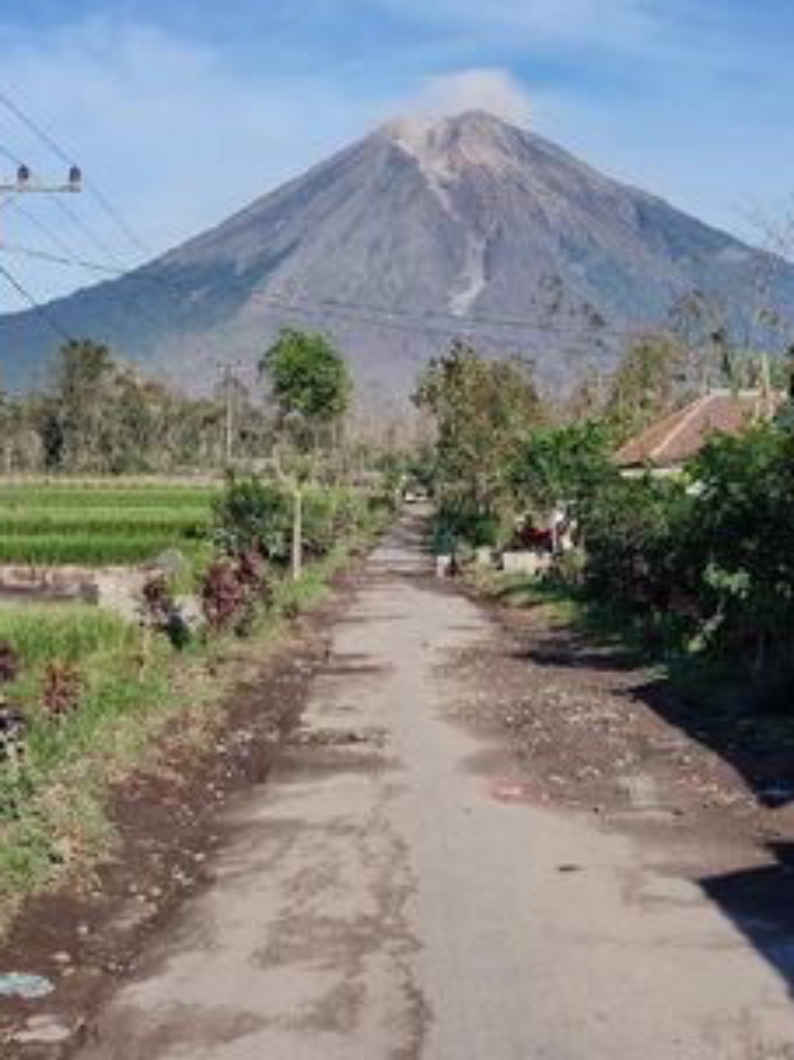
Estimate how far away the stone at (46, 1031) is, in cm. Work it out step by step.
Opposite edges: (14, 1032), (72, 1036)
True size ~ 22.5 cm
Size in the image = sqrt((72 - 14)**2 + (1036 - 1032)**2) = 58 px
Focal length ~ 1600 px
Depth = focal length * true size / size in the image = 1600 * 22.5 / 58 = 620.7 cm
